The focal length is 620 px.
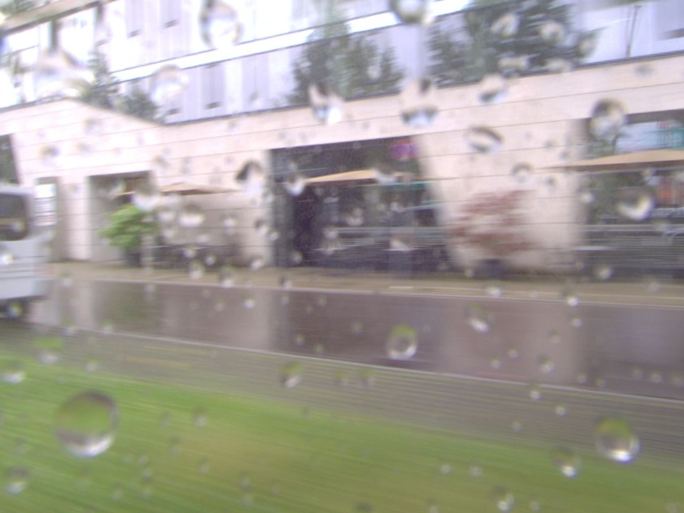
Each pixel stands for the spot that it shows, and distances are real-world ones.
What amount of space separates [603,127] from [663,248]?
10.1 ft

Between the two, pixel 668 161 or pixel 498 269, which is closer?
pixel 668 161

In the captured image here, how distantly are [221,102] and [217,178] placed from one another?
2.58 m

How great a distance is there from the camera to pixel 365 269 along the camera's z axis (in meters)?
16.9

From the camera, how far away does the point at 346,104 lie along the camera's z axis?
60.9 ft

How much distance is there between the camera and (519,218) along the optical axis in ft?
50.2

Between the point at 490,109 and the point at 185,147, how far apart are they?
11425 mm

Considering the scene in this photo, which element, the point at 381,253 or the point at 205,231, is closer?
the point at 381,253

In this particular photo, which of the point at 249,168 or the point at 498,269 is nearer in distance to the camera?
the point at 498,269

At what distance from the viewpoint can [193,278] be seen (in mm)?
18087

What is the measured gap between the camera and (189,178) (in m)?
22.4

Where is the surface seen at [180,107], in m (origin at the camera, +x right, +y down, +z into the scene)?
(-5.91, -5.28, 22.89)

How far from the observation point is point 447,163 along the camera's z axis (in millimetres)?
16834

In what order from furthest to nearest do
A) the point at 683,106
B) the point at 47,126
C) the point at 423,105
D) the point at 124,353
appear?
the point at 47,126 > the point at 423,105 > the point at 683,106 > the point at 124,353

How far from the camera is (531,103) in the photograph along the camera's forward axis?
1553 cm

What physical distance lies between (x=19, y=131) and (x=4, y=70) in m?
24.1

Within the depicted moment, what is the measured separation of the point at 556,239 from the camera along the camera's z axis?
15387mm

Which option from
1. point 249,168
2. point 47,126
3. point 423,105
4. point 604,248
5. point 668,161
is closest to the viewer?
point 668,161

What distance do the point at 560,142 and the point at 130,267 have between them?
14.9m

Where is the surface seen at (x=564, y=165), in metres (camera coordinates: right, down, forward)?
(5.48, -2.15, 15.15)

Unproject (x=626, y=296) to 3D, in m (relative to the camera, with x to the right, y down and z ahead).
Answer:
(5.51, 0.74, 11.99)

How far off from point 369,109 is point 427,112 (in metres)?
1.90

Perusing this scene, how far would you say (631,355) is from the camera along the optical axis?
7.39 meters
